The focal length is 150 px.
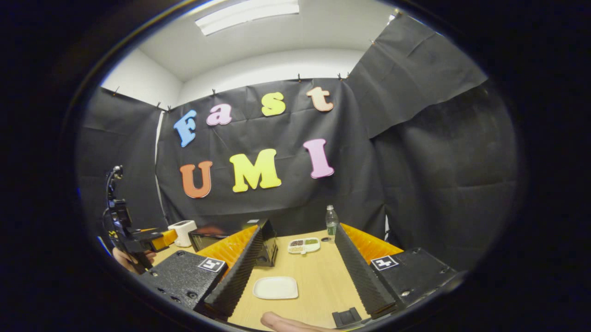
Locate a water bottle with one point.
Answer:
(331, 223)

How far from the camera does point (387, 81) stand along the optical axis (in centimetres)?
65.5

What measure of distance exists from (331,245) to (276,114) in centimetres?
112.5

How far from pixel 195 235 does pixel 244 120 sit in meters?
1.042

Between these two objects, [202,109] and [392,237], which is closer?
[392,237]

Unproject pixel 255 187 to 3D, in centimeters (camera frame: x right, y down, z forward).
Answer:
(-28.8, 14.9, 101.4)

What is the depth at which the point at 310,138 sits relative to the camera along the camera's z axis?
3.523ft

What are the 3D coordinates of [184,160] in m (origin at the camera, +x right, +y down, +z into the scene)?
(-0.965, -0.084, 1.023)

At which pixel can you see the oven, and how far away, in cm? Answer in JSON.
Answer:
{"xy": [205, 238], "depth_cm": 45.3}

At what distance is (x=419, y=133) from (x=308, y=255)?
2.784 feet

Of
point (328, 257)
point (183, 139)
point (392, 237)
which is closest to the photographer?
point (328, 257)

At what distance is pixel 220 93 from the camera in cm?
119.8

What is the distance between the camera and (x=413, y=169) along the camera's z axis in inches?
24.52

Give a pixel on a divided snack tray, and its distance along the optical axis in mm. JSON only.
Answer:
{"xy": [303, 245], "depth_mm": 623}

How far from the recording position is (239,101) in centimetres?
118.0

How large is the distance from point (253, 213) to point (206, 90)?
67.52 inches

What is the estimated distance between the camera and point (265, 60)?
1519 millimetres

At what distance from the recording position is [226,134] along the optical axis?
1.107 meters

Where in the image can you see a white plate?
(275, 287)

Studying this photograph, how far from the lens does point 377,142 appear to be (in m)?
0.925
